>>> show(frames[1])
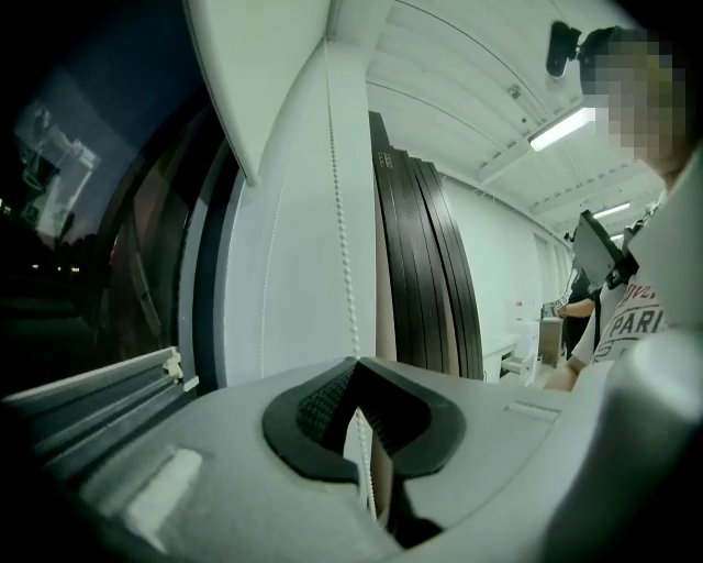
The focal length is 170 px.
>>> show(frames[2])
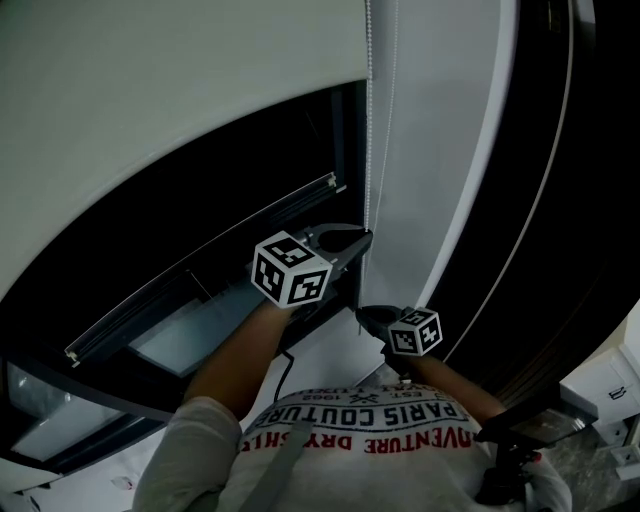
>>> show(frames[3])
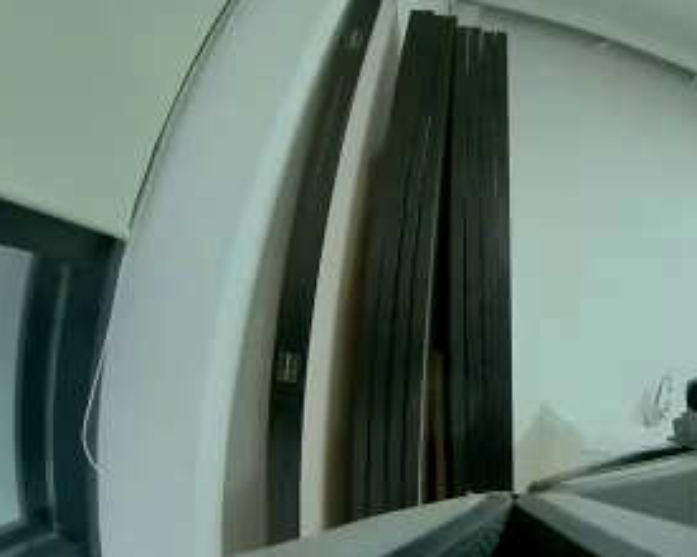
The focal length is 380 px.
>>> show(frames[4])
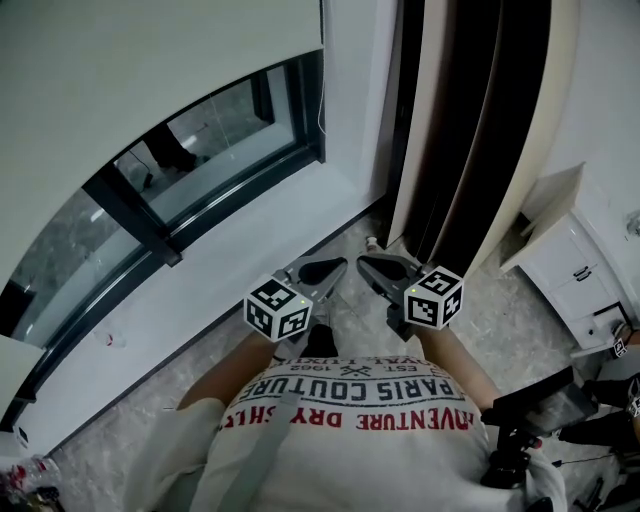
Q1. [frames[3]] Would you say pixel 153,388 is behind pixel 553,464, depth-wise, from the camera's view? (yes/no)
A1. No

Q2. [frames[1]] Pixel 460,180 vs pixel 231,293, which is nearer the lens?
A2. Pixel 231,293

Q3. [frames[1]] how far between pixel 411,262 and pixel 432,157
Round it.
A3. 218 cm

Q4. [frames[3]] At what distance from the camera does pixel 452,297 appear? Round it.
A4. 74 cm

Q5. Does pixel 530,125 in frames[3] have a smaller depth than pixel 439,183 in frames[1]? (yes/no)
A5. No

